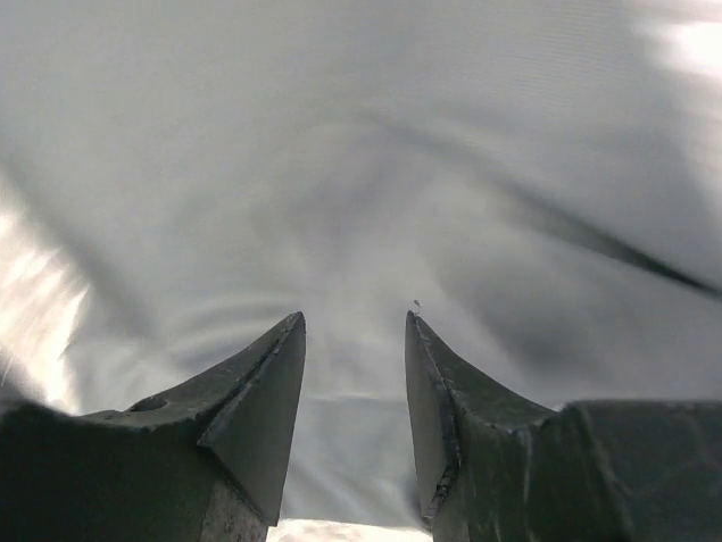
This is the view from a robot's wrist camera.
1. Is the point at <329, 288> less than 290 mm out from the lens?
Yes
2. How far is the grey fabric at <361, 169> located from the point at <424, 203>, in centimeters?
3.2 cm
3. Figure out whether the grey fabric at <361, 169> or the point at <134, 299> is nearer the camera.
The grey fabric at <361, 169>
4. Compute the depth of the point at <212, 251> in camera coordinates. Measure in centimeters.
24.1 cm
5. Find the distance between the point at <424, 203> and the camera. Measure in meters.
0.195 m
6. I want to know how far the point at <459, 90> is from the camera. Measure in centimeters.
17.3 cm
